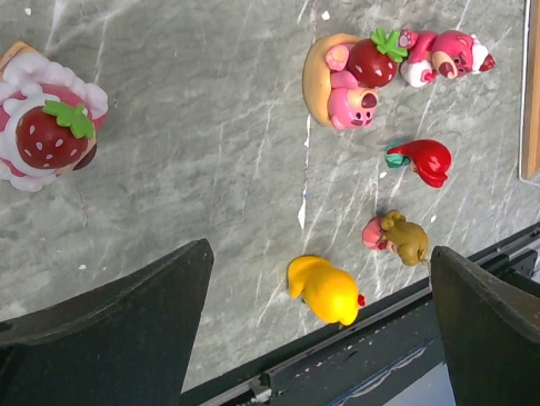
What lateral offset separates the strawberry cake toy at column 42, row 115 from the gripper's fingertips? left 3.6 in
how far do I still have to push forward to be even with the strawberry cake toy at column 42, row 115 1.2 in
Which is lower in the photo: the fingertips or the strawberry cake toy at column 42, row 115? the fingertips
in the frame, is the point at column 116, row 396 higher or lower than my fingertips lower
